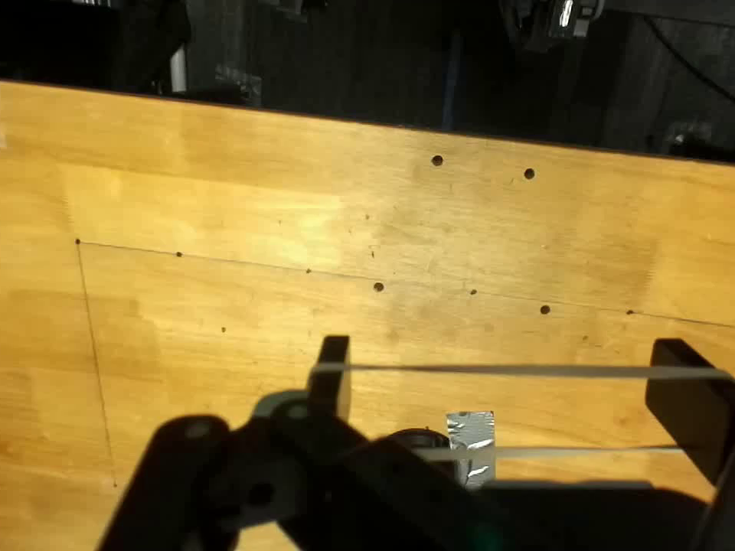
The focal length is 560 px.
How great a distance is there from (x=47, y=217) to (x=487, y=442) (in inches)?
19.68

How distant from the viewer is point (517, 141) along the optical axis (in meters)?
0.47

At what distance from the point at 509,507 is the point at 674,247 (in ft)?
1.54

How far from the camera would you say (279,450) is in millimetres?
110

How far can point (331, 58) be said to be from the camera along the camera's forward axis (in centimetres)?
127.4

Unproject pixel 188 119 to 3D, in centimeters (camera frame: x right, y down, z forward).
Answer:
(-15.7, -13.7, 50.3)

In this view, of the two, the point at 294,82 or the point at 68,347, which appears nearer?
the point at 68,347

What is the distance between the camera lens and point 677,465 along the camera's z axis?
0.58 meters

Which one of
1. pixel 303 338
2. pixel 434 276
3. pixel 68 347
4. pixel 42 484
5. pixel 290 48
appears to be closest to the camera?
pixel 434 276

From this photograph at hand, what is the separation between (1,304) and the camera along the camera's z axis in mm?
614

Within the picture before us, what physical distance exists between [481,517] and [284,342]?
0.52 metres

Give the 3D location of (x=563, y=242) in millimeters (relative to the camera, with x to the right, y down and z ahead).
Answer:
(176, -30, 496)

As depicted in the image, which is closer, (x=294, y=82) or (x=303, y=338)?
(x=303, y=338)

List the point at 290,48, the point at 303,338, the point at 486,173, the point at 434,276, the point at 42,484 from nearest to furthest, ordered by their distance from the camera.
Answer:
the point at 486,173 < the point at 434,276 < the point at 303,338 < the point at 42,484 < the point at 290,48

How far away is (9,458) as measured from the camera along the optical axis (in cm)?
70.2

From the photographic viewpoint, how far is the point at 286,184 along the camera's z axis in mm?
514

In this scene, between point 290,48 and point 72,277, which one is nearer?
point 72,277

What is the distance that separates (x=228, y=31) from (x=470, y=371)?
1061mm

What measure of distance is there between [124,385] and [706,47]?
1265mm

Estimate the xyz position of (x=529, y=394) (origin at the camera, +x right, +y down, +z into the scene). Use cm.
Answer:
(16.6, 12.2, 56.6)

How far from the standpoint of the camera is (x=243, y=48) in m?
1.30

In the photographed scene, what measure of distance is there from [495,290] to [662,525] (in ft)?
1.47

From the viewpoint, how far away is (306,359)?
1.930 feet
